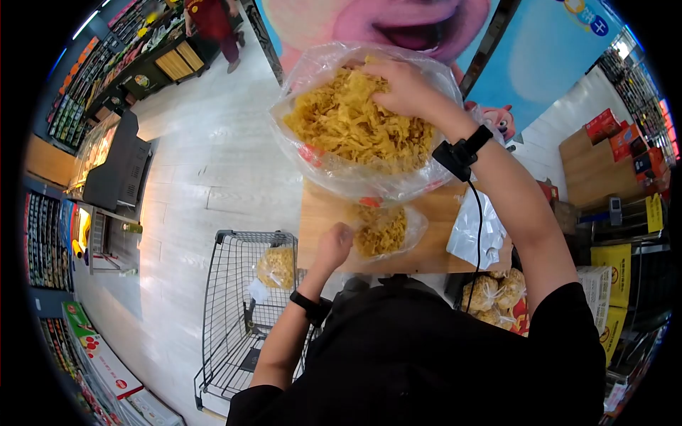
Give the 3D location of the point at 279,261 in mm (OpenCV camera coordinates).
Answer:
(-311, 200, 877)

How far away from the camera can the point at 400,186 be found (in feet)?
1.218

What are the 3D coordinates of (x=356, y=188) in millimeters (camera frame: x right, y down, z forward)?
(7, -43, 350)

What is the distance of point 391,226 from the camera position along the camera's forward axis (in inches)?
26.15

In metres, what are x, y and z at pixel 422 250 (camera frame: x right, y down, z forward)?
(0.243, 0.125, 0.722)

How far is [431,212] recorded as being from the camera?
72.6 centimetres

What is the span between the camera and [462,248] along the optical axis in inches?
27.20

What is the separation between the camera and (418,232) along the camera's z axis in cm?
56.8

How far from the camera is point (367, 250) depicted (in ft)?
2.127

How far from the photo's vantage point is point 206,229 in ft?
4.984

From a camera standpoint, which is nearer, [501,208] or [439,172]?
[501,208]

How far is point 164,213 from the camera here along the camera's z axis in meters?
1.637

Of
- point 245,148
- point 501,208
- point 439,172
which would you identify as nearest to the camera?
point 501,208

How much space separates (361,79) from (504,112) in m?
0.573

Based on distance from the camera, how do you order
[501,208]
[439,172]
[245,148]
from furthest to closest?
[245,148] > [439,172] > [501,208]

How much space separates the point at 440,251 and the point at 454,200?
18.9cm

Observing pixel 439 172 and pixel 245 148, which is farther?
pixel 245 148

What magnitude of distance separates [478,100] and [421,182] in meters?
0.417

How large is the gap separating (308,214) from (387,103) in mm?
500

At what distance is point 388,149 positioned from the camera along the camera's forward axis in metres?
0.392

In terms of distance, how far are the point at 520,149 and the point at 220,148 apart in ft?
9.844

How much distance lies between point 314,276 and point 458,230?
52.8cm
